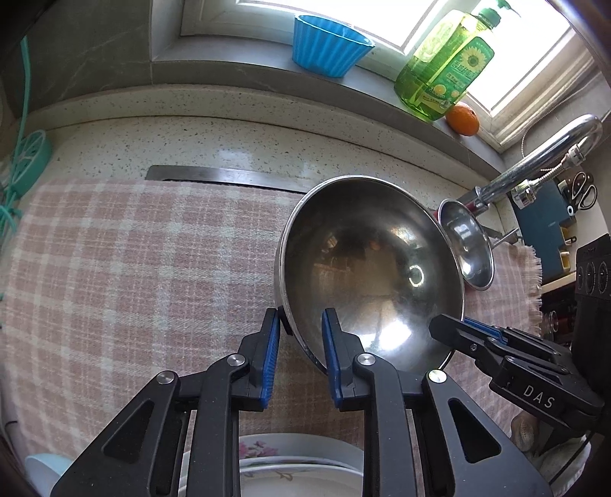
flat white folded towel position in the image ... No flat white folded towel visible.
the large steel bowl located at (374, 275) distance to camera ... 17.4 cm.
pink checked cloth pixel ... (133, 259)
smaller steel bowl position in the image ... (465, 244)
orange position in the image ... (463, 119)
